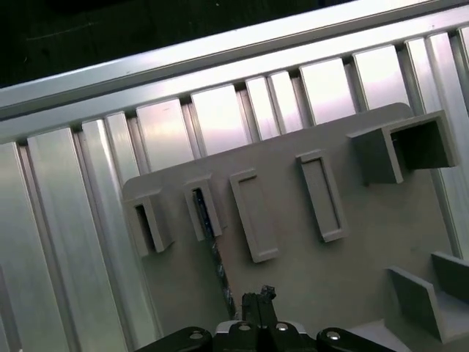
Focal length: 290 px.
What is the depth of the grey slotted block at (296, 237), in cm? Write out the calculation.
Actual size ≈ 20.7 cm
Edge pixels: (147, 279), (436, 198)
Apparent size = sqrt((436 - 147)^2 + (279 - 198)^2) = 300 px
Distance = focal length * actual size / apparent size = 290 * 20.7 / 300 = 20.0 cm
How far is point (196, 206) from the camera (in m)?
0.17
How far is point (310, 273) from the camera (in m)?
0.20
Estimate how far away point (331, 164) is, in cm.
19.8
